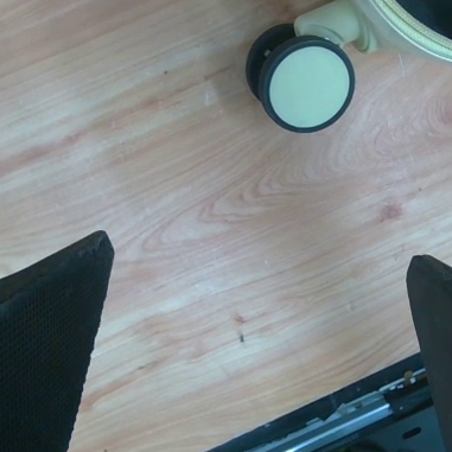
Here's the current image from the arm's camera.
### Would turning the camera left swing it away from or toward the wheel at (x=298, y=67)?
away from

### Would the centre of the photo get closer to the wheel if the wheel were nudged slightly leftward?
yes

